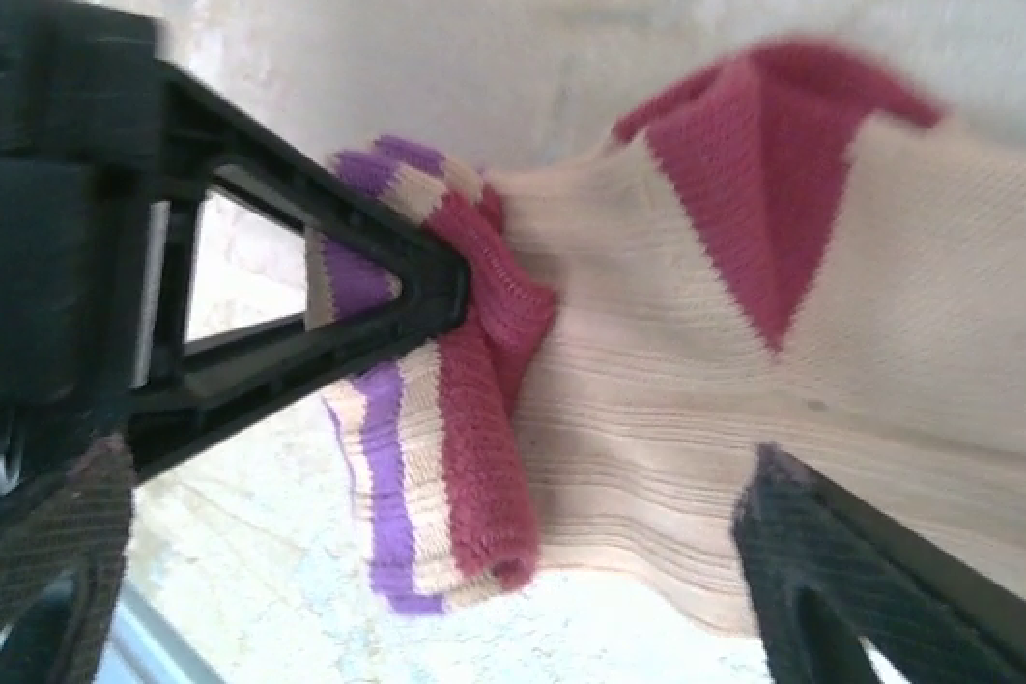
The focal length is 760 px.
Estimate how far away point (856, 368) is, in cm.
12.9
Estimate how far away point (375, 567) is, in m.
0.14
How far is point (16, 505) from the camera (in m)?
0.07
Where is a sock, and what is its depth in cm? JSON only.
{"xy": [791, 256], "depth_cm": 13.2}
